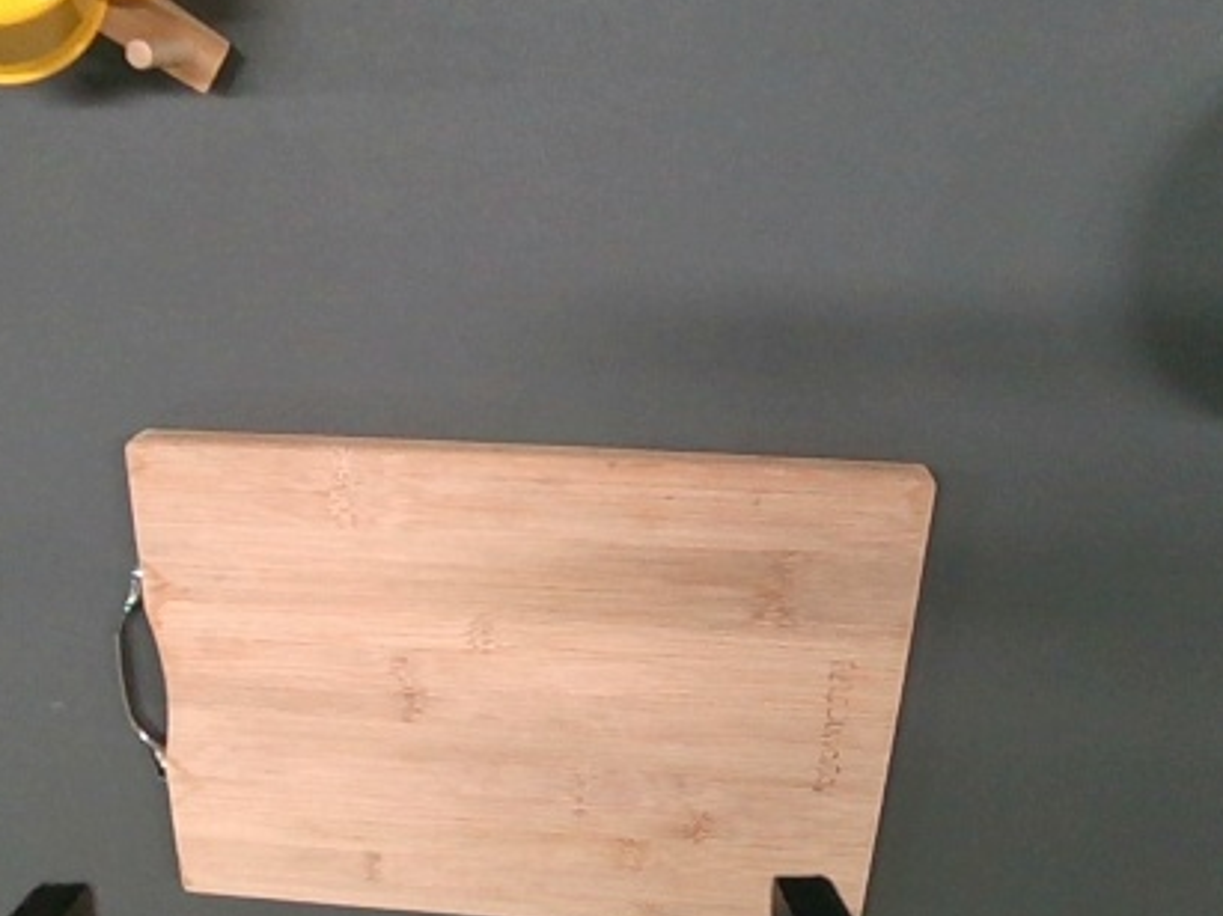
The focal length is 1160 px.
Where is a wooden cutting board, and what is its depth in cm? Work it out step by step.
Pixel: (486, 682)
Endpoints: (165, 664), (896, 704)
Apparent span = sqrt((896 - 165)^2 + (704 - 664)^2) = 732 px
Physical span: about 32.1 cm
Distance from the camera = focal length * physical span / apparent span = 1160 * 32.1 / 732 = 50.9 cm
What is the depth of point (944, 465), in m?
0.463
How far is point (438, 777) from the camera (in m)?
0.527
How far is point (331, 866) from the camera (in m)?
0.554
